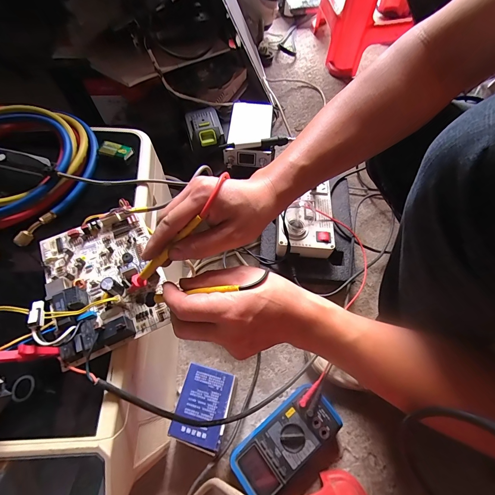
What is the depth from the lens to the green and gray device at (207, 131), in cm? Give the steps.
Edges: (200, 109), (209, 147)
Actual size across the view ≈ 8.9 cm
Apparent size = √((209 - 200)² + (147 - 109)²) = 39 px
Focal length ≈ 280 px
Depth = focal length × actual size / apparent size = 280 × 8.9 / 39 = 63.9 cm
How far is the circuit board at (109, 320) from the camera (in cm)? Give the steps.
Edges: (78, 226), (110, 351)
Actual size across the view ≈ 14.7 cm
Apparent size = √((110 - 78)² + (351 - 226)²) = 129 px
Depth = focal length × actual size / apparent size = 280 × 14.7 / 129 = 31.9 cm
